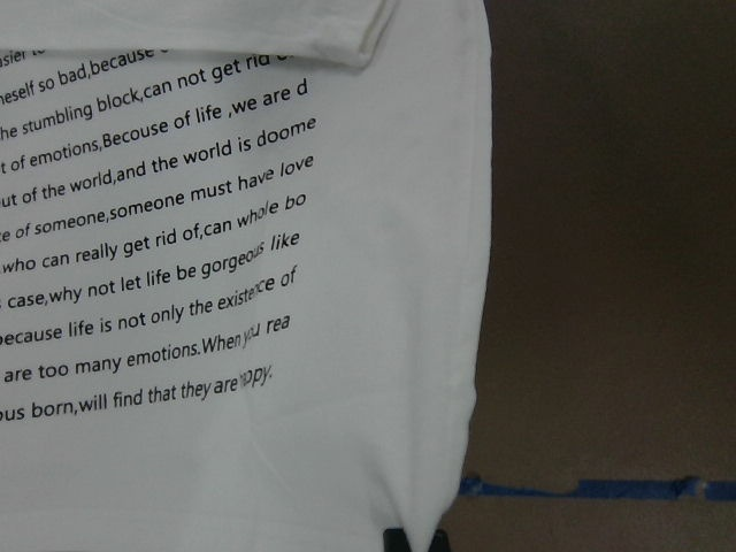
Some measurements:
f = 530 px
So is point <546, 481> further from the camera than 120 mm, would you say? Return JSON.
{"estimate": true}
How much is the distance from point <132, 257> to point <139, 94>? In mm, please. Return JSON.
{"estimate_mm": 82}
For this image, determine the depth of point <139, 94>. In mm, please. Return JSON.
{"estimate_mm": 270}
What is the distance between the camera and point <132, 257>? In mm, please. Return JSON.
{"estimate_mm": 270}
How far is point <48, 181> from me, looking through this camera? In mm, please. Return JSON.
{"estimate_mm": 282}
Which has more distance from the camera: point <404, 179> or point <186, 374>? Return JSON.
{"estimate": "point <186, 374>"}
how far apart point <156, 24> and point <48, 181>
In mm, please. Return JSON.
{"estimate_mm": 100}
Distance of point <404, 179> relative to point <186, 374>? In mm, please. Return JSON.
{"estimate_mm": 138}
